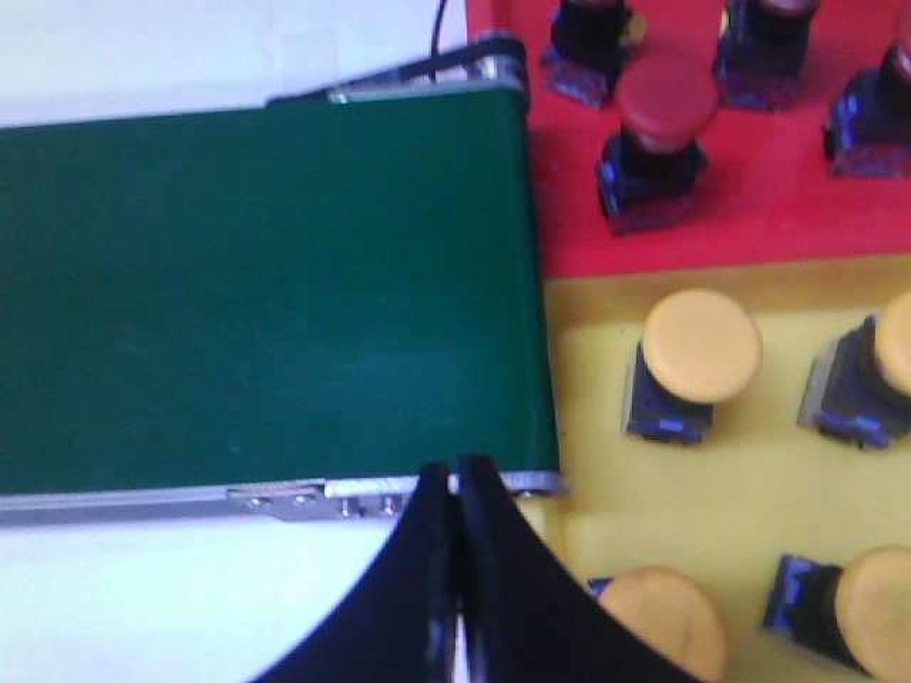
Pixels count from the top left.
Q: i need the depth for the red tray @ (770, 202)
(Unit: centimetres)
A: 32.8 cm
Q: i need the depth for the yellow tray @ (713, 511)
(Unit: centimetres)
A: 28.5 cm
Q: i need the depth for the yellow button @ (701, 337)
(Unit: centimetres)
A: 23.0 cm
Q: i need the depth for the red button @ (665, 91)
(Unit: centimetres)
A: 26.2 cm
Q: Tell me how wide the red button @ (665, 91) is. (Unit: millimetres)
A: 37 mm
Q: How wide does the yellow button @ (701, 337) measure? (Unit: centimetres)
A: 3.7 cm
